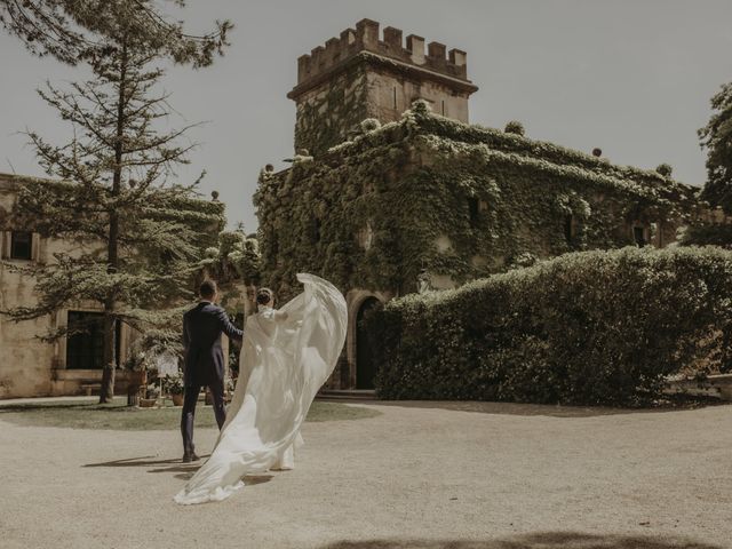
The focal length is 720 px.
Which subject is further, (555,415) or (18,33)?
(555,415)

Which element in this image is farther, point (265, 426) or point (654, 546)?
point (265, 426)

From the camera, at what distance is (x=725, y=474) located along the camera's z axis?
5.95 metres

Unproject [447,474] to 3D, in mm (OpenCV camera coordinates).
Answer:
(722, 1762, 6383)

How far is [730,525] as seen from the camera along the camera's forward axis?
14.0 ft

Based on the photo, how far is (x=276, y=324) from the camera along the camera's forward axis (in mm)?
6930

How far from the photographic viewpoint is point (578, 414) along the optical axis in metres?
12.0

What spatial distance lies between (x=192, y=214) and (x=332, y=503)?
25.3 meters

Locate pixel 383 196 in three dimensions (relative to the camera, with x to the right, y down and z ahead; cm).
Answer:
(54, -237, 2189)

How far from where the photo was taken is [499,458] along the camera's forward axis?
7379 millimetres

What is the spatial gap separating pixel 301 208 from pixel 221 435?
19162mm

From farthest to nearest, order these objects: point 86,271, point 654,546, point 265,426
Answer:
point 86,271, point 265,426, point 654,546

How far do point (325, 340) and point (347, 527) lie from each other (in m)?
2.72

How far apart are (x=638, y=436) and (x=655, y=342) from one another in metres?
4.78

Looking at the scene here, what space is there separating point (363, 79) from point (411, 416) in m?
17.7

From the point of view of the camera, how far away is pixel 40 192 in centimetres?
1681

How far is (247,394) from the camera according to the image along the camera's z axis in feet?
21.5

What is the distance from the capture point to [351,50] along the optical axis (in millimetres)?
27594

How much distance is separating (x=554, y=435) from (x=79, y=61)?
7.16 m

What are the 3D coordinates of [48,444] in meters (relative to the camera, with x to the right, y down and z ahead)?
(-4.03, 2.16, 9.19)

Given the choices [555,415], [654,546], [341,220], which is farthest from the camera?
[341,220]

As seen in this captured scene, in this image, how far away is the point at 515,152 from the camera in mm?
23156
